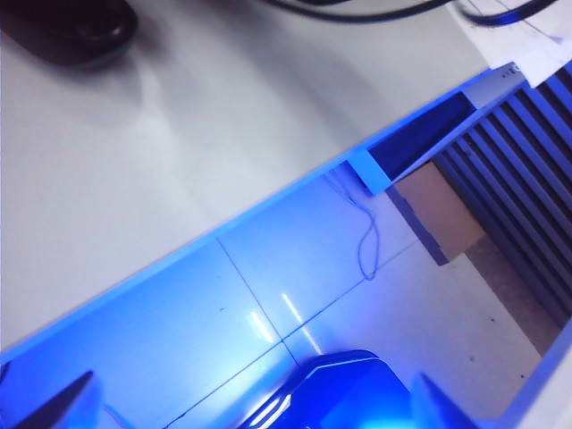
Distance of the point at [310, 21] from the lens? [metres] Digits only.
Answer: 0.344
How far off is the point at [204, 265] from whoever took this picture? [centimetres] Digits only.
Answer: 99.5
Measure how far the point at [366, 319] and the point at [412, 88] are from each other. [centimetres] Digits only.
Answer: 81.7
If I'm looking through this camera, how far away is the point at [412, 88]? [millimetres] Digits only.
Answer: 352
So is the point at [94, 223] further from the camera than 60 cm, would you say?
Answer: no
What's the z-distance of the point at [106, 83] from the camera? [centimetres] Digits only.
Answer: 27.5
